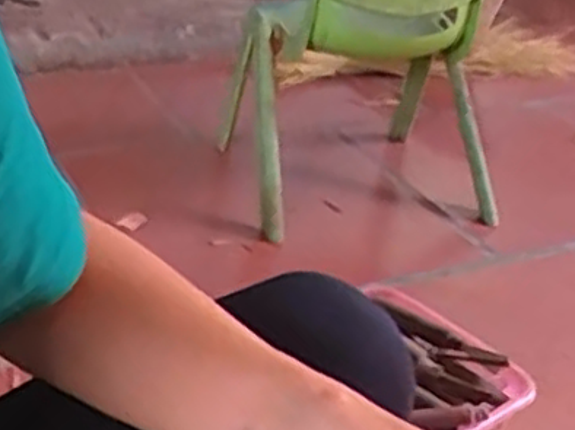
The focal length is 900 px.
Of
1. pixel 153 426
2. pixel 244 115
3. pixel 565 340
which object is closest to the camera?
pixel 153 426

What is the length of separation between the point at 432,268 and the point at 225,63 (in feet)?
2.37

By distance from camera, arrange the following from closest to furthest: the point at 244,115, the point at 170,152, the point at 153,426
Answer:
the point at 153,426 < the point at 244,115 < the point at 170,152

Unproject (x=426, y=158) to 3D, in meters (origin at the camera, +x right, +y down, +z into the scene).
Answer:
(0.259, -0.106, 1.664)

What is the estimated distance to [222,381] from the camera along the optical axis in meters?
0.37

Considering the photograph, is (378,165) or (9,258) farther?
(378,165)

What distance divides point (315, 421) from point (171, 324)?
91 mm

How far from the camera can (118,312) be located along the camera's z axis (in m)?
0.41

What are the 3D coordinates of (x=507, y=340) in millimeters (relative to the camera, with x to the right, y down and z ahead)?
(285, 163, 1171)

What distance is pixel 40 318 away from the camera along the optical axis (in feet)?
1.43

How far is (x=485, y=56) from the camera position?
6.565ft

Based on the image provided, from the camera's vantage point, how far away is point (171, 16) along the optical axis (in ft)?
6.34

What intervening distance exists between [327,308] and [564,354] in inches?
30.01

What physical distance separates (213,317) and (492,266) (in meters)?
0.92

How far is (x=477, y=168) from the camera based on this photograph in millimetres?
1350

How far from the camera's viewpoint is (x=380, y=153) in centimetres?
148.8

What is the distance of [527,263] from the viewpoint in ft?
4.20

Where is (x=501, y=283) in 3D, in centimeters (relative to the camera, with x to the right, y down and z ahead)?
(29.1, 9.3, 122.2)

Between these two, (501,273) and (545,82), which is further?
(545,82)

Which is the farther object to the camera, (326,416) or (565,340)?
(565,340)

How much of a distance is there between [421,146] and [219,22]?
0.51m

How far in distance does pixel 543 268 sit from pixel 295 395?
3.249ft

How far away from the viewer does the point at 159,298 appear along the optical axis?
0.41m
